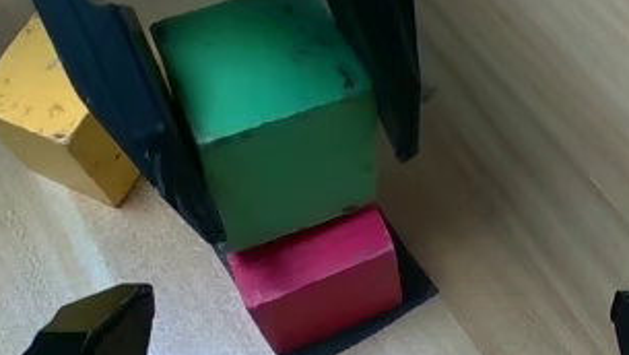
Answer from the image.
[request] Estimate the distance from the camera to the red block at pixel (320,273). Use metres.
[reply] approx. 0.203 metres
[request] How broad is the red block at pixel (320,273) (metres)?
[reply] approx. 0.039 metres
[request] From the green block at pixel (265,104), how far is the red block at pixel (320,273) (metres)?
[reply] approx. 0.047 metres
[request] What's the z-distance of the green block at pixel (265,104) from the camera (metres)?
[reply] approx. 0.176 metres
